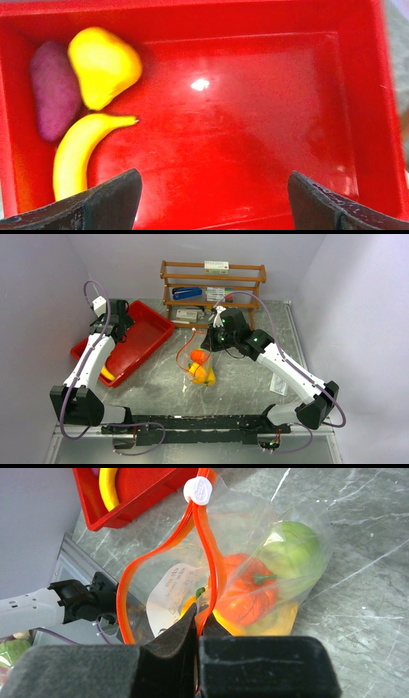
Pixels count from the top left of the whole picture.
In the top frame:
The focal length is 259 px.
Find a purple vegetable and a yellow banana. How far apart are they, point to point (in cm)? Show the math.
Purple vegetable: at (55, 89), depth ~ 28.4 cm
Yellow banana: at (79, 159), depth ~ 29.6 cm
Difference across the image ~ 8.0 cm
Depth difference = 29.6 - 28.4 = 1.2 cm
Total distance = sqrt(difference across the image**2 + depth difference**2) = sqrt(8.0**2 + 1.2**2) = 8.1 cm
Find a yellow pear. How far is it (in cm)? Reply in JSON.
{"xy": [103, 65], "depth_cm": 27.2}
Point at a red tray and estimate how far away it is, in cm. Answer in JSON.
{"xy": [240, 137], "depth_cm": 35.5}
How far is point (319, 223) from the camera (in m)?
0.099
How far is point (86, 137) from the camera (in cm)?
29.9
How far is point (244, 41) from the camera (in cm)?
36.1
